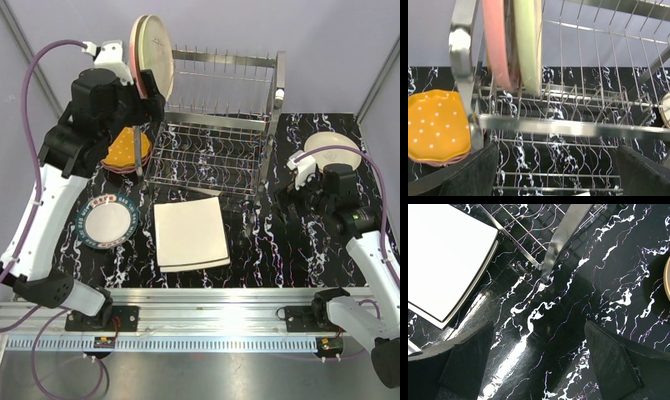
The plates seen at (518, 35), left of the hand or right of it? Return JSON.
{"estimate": "left"}
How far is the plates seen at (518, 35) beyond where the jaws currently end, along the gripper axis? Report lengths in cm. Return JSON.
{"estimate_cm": 8.1}
